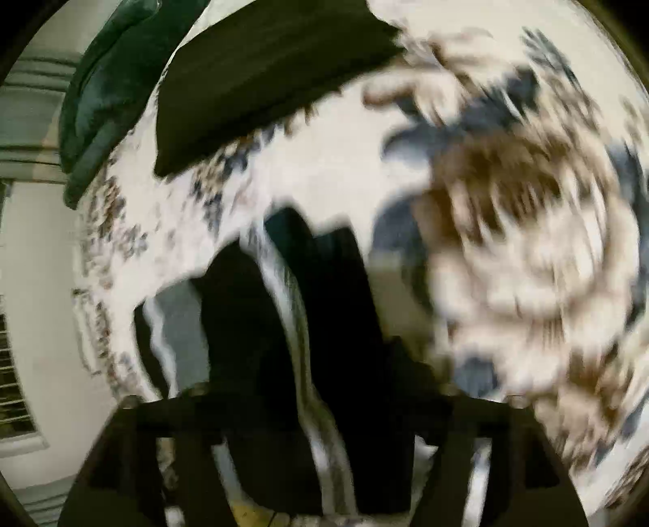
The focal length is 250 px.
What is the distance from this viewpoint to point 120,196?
1.308 feet

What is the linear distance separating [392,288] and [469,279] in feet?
0.177

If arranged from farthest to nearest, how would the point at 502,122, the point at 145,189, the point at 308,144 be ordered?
the point at 145,189 > the point at 308,144 > the point at 502,122

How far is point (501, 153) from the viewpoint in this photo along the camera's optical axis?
0.402 ft

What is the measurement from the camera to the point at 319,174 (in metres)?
0.189

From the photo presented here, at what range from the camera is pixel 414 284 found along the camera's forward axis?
0.161 metres

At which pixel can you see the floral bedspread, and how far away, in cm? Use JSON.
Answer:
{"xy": [324, 170], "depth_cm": 18.6}

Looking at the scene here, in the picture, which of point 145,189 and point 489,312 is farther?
point 145,189

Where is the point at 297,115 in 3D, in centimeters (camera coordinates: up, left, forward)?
(14.6, 2.3, 19.4)

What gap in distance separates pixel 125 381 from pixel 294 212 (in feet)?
2.155

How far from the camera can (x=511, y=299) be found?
5.07 inches

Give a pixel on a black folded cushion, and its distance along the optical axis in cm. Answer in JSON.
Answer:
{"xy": [264, 81], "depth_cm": 17.5}

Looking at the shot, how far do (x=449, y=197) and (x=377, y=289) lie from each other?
0.082 meters

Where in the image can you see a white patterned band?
(296, 324)

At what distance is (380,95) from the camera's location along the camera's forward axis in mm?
160

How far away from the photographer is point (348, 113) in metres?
0.173

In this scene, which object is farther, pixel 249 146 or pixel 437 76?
pixel 249 146

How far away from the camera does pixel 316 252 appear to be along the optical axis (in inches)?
7.48

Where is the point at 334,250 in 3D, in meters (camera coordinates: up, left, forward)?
(0.018, -0.008, 0.186)

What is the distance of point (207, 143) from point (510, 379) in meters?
0.359
